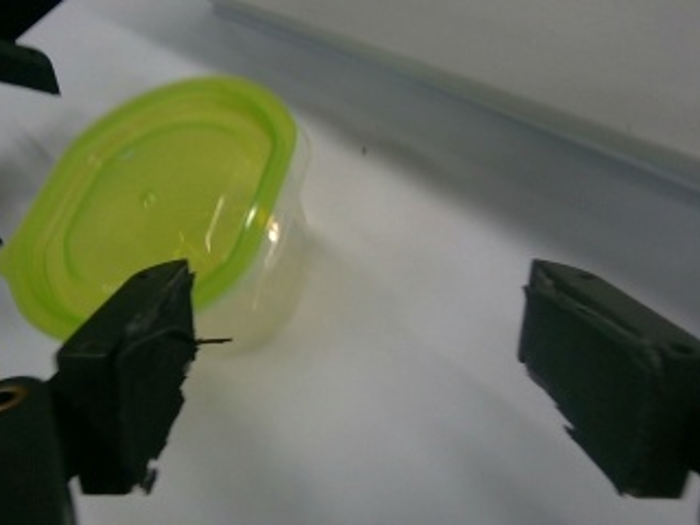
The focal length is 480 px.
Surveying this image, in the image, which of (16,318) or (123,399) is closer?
(123,399)

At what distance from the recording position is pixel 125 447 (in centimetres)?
6.5

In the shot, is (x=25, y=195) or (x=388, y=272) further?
(x=25, y=195)

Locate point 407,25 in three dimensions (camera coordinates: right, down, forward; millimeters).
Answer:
(27, -112, 225)

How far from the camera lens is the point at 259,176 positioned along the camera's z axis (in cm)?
15.0

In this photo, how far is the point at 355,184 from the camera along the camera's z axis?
0.21 meters

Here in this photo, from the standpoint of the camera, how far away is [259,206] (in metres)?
0.14

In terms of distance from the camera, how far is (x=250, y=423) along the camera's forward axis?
0.563ft

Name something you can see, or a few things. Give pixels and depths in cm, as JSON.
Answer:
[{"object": "container", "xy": [171, 197], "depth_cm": 15.6}]

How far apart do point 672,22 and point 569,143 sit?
2.15 inches

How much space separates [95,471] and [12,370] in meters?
0.20

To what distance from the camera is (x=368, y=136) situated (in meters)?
0.22

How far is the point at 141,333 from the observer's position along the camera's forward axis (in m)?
0.07

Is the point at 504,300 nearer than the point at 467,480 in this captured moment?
No

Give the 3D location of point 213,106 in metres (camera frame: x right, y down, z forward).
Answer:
(-0.049, -0.056, 0.168)

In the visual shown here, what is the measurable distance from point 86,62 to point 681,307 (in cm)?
38.4

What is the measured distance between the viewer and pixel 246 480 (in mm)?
163

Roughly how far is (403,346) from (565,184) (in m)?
0.09
